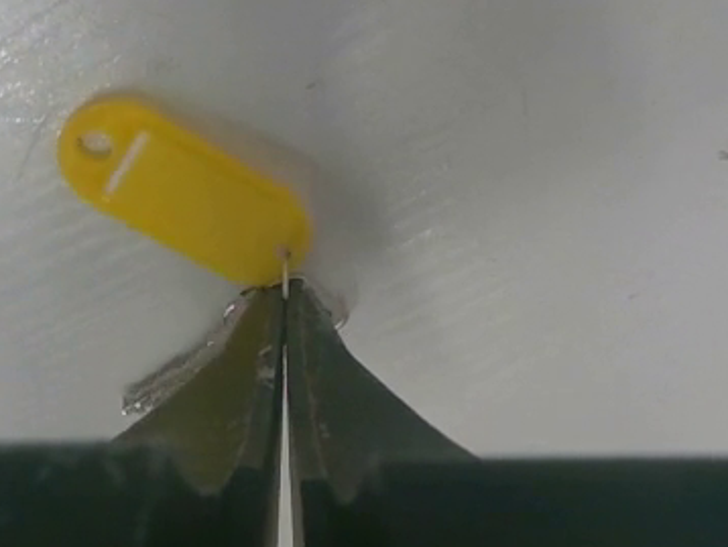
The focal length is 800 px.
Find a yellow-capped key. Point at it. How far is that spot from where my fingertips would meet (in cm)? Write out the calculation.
Where the fingertips would meet: at (283, 308), depth ~ 14.9 cm
Yellow-capped key: at (129, 157), depth ~ 13.8 cm
Ahead = object depth - fingertip depth = 13.8 - 14.9 = -1.1 cm
Right of the fingertips ~ -2.7 cm
Down from the fingertips ~ -2.7 cm
Straight-line distance = sqrt(ahead**2 + right**2 + down**2) = sqrt((-1.1)**2 + (-2.7)**2 + (-2.7)**2) = 4.0 cm
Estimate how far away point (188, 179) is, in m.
0.142
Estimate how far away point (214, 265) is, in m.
0.152
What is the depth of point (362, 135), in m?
0.145
